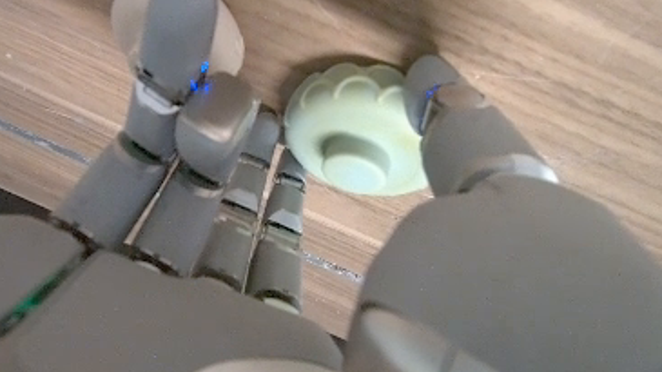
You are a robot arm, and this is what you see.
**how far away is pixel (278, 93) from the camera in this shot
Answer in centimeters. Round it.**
14 cm

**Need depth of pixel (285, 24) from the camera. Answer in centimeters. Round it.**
12 cm

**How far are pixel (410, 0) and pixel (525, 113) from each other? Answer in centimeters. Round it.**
5 cm

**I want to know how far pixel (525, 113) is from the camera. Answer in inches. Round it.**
5 in

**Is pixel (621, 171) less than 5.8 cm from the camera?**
nope

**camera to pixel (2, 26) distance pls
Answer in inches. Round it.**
6 in

